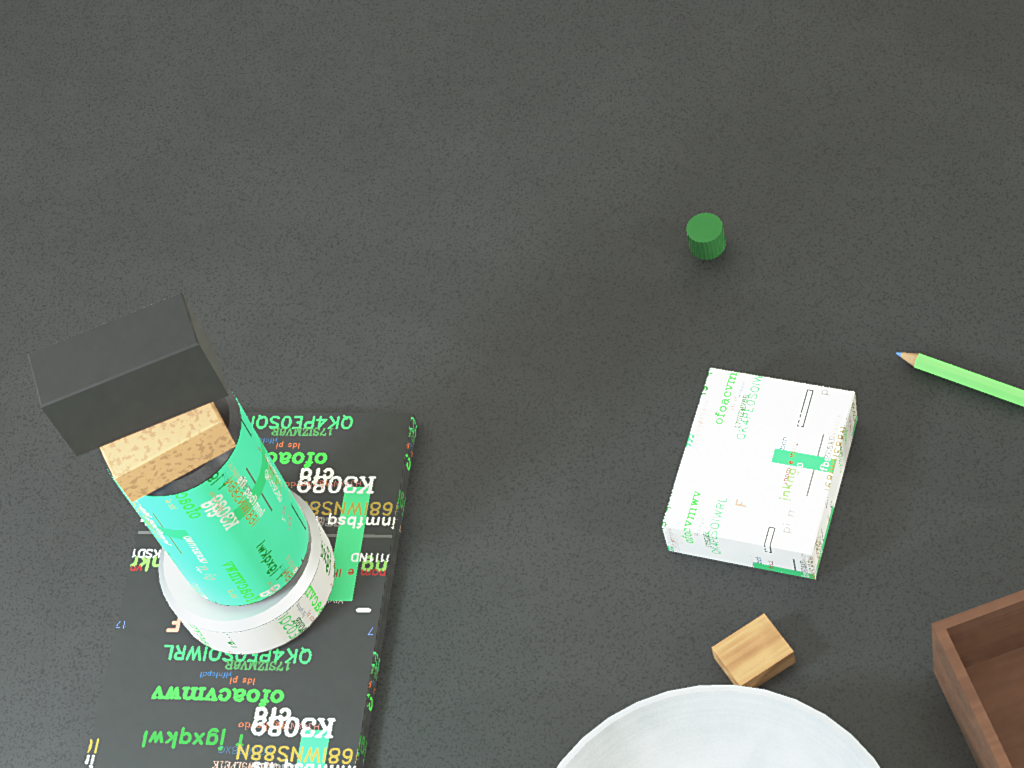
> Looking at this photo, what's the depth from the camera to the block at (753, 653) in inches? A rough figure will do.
39 in
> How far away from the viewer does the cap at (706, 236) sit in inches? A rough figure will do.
44 in
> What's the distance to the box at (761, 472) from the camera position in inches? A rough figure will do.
40 in
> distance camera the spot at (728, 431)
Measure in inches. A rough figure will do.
41 in
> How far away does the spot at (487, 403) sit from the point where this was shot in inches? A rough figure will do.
44 in
